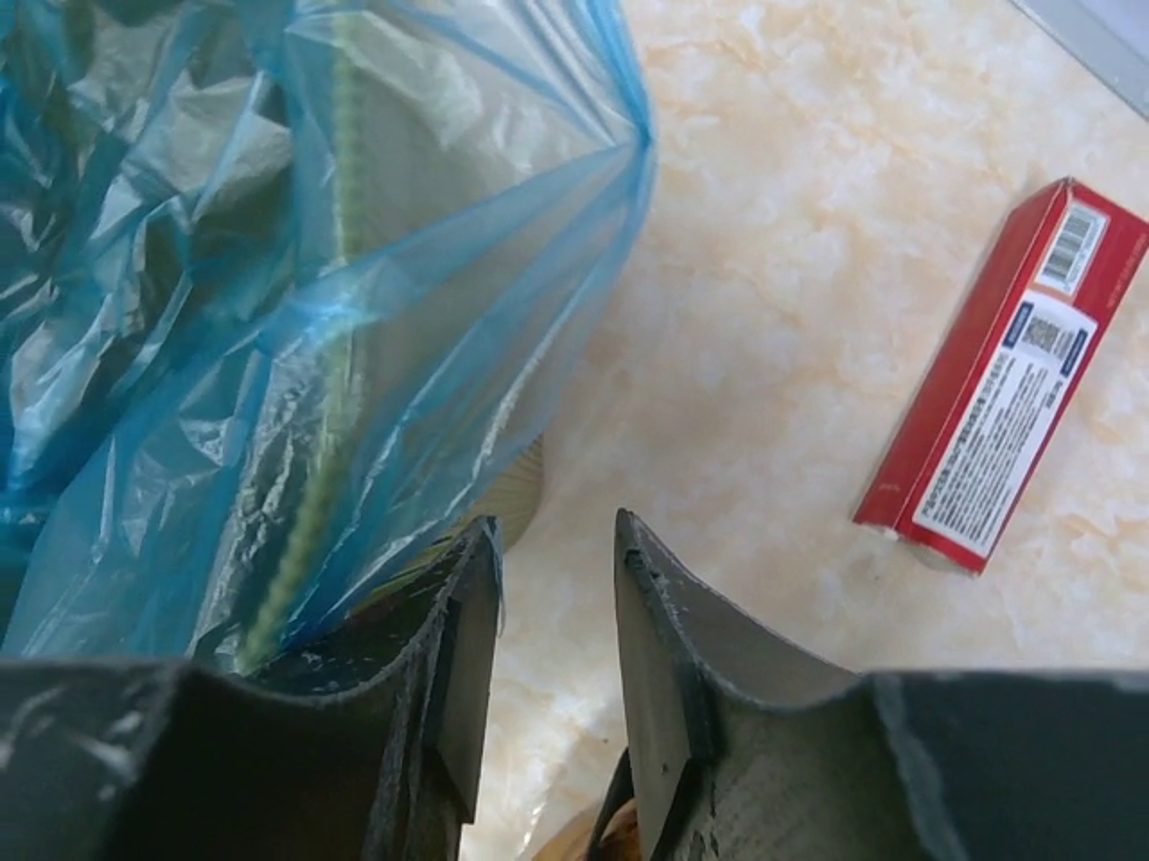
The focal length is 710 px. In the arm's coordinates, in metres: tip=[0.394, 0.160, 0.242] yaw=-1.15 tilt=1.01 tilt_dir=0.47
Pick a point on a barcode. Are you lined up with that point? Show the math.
Barcode: at (1063, 269)
Going straight down, the gripper lands at: (596, 532)
Error right in the image: about 0.215 m
Error up in the image: about 0.120 m
Image right, in the arm's axes = (cos(yaw), sin(yaw)) = (cos(-1.15), sin(-1.15)) = (0.408, -0.913)
Image up, in the arm's axes = (-sin(yaw), cos(yaw)) = (0.913, 0.408)
Move = error right * image right + error up * image up = 0.215 * (0.408, -0.913) + 0.120 * (0.913, 0.408) = (0.197, -0.147) m
New position = tip + move = (0.394, 0.160) + (0.197, -0.147) = (0.591, 0.013) m
Length of the move = sqrt(0.197^2 + (-0.147)^2) = 0.246 m
Lined up (within 0.02 m)? 0.246 >= 0.02, so no
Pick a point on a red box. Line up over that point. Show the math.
Red box: at (1031, 323)
Going straight down, the gripper lands at: (596, 532)
Error right in the image: about 0.198 m
Error up in the image: about 0.094 m
Image right, in the arm's axes = (cos(yaw), sin(yaw)) = (cos(-1.15), sin(-1.15)) = (0.408, -0.913)
Image up, in the arm's axes = (-sin(yaw), cos(yaw)) = (0.913, 0.408)
Move = error right * image right + error up * image up = 0.198 * (0.408, -0.913) + 0.094 * (0.913, 0.408) = (0.167, -0.142) m
New position = tip + move = (0.394, 0.160) + (0.167, -0.142) = (0.561, 0.018) m
Length of the move = sqrt(0.167^2 + (-0.142)^2) = 0.219 m
Lined up before moving (within 0.02 m)? 0.219 >= 0.02, so no
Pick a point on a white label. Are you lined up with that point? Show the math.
White label: at (975, 485)
Going straight down, the gripper lands at: (596, 532)
Error right in the image: about 0.168 m
Error up in the image: about 0.021 m
Image right, in the arm's axes = (cos(yaw), sin(yaw)) = (cos(-1.15), sin(-1.15)) = (0.408, -0.913)
Image up, in the arm's axes = (-sin(yaw), cos(yaw)) = (0.913, 0.408)
Move = error right * image right + error up * image up = 0.168 * (0.408, -0.913) + 0.021 * (0.913, 0.408) = (0.088, -0.145) m
New position = tip + move = (0.394, 0.160) + (0.088, -0.145) = (0.482, 0.015) m
Length of the move = sqrt(0.088^2 + (-0.145)^2) = 0.170 m
Lined up (within 0.02 m)? 0.170 >= 0.02, so no
